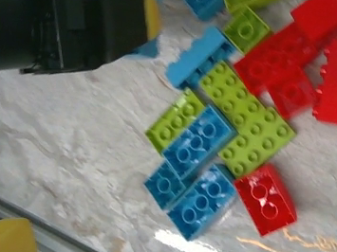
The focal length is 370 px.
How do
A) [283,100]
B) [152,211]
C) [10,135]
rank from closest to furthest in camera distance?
[283,100] → [152,211] → [10,135]

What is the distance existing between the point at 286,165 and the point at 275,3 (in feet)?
0.475

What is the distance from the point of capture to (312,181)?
0.964 feet

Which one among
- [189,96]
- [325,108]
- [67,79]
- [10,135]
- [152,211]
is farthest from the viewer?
[10,135]

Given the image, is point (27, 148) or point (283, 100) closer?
point (283, 100)

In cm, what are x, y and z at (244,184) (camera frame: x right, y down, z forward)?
(6.1, 4.7, 29.9)

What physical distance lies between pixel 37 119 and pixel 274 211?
306 mm

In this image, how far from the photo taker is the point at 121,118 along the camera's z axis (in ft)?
1.306

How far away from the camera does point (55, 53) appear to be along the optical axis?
21.8 centimetres

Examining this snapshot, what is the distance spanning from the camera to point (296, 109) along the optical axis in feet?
0.926

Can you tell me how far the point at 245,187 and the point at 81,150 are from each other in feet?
0.662

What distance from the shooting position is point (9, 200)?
1.550 ft

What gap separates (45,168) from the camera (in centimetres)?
44.8

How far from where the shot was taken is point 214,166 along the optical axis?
31.7 centimetres

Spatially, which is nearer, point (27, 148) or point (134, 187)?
point (134, 187)

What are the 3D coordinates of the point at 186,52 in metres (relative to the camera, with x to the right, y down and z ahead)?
(0.016, -0.066, 0.329)

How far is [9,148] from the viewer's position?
1.584 feet

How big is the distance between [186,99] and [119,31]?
0.127 metres

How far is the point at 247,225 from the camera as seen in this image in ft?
1.045

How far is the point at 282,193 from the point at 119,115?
0.630 feet

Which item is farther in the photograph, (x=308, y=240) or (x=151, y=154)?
(x=151, y=154)

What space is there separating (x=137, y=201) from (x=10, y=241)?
0.293m

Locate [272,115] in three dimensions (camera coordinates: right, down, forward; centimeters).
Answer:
(8.7, -0.8, 30.2)
